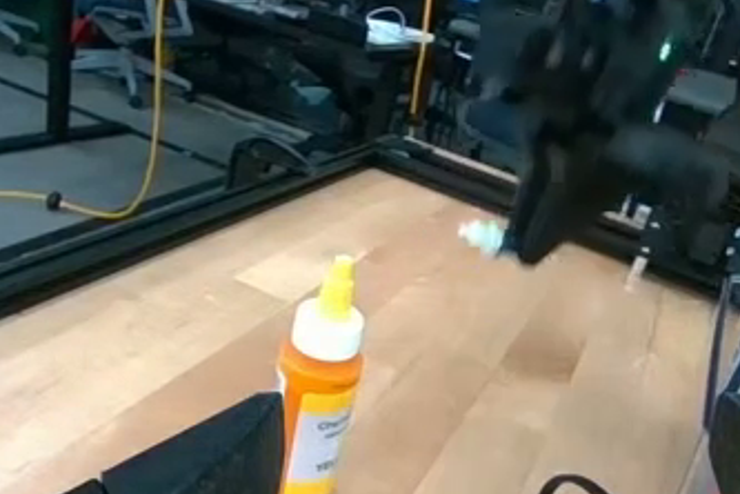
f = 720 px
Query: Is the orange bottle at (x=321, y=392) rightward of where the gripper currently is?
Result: No
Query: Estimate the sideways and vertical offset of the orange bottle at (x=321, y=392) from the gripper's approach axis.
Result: 5.0 centimeters to the left and 8.1 centimeters down
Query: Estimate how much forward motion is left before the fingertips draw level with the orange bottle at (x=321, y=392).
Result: 16.8 centimeters
